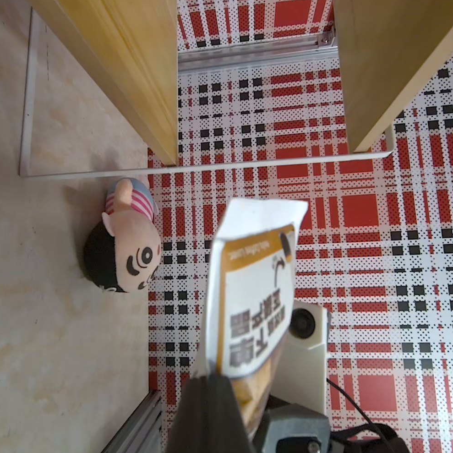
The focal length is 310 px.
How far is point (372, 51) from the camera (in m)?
0.220
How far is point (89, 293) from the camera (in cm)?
43.9
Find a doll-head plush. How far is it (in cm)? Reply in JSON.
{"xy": [122, 245], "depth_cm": 39.6}
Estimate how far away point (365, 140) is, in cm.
25.3
